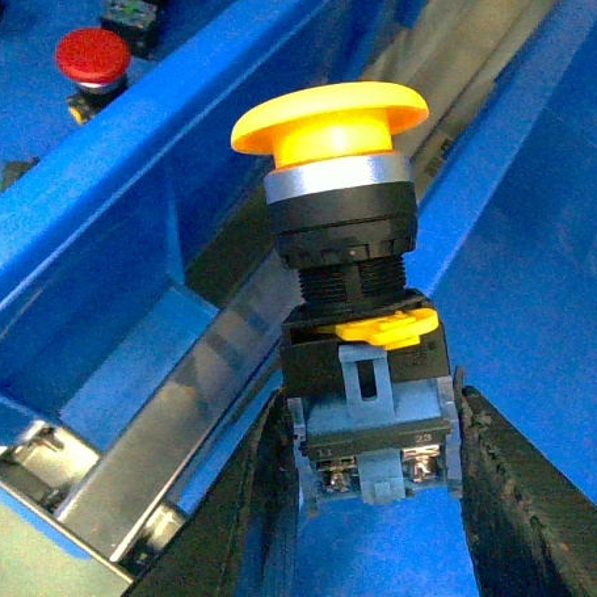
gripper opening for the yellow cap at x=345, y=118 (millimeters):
11
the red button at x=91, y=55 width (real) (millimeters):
39
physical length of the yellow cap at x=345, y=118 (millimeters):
34
